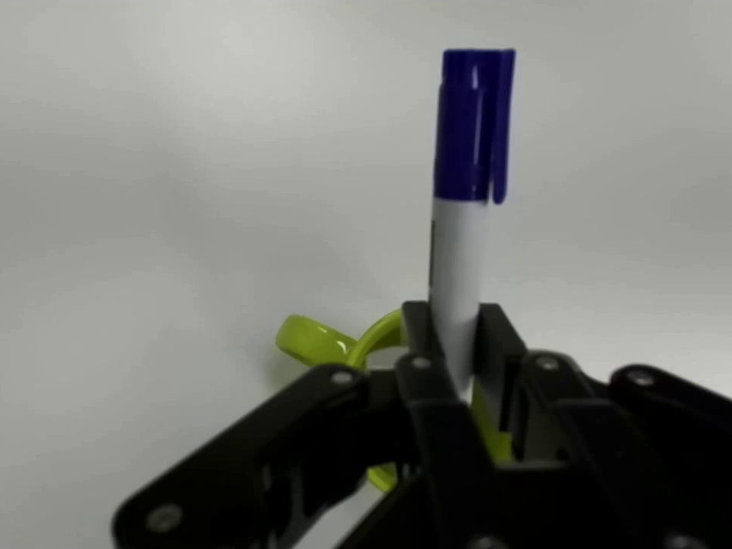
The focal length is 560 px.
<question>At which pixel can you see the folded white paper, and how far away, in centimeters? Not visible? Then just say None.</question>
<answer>None</answer>
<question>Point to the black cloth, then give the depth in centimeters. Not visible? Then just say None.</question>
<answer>None</answer>
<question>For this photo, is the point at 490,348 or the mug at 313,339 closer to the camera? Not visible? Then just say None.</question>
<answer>the point at 490,348</answer>
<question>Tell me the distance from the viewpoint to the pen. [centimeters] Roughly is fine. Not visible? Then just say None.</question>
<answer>around 15 centimeters</answer>
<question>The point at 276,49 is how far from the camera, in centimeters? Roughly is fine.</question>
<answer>around 37 centimeters</answer>
